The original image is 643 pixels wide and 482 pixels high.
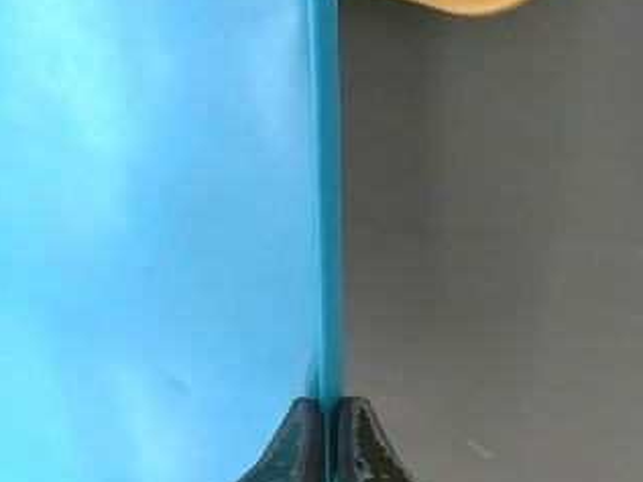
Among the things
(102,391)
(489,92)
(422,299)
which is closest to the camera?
(102,391)

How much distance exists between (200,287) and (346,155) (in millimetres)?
167

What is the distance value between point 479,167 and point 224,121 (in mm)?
170

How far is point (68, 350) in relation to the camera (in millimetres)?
178

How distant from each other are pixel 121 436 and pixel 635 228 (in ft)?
0.671

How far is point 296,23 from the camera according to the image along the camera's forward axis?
5.99 inches

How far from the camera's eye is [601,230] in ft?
0.978

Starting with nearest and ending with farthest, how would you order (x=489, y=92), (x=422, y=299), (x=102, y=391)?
1. (x=102, y=391)
2. (x=489, y=92)
3. (x=422, y=299)

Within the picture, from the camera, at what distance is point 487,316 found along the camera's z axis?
316mm

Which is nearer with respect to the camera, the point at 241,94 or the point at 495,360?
the point at 241,94

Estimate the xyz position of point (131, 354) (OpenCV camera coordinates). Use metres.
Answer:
(-0.042, 0.025, 0.175)

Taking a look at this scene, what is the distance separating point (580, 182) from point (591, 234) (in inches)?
0.80

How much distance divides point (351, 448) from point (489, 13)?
0.226 m

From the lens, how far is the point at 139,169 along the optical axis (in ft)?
0.537

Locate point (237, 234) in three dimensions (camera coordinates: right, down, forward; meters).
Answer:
(-0.017, -0.001, 0.163)

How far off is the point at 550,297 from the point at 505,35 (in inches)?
3.96

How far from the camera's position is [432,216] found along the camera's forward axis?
1.041 ft

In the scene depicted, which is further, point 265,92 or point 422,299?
point 422,299

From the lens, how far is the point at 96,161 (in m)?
0.165

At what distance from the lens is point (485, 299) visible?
0.316 meters

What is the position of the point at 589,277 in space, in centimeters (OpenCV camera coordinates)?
(10.3, 1.4, 30.2)

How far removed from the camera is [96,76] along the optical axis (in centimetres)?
16.0

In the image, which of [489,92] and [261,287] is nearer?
[261,287]
